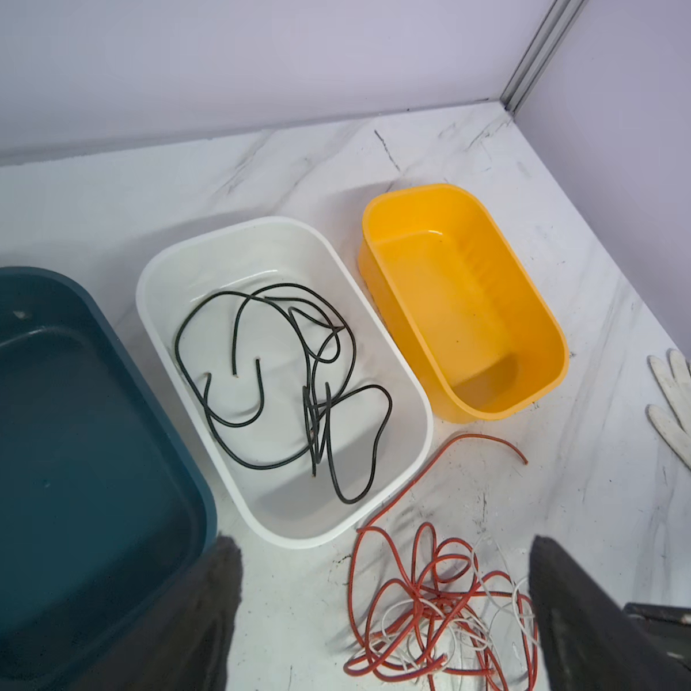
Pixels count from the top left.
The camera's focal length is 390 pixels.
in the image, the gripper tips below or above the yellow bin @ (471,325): below
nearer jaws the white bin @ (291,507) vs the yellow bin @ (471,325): white bin
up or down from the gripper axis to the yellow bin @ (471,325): down
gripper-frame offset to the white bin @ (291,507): left 7.9 cm / down 17.0 cm / forward 16.7 cm
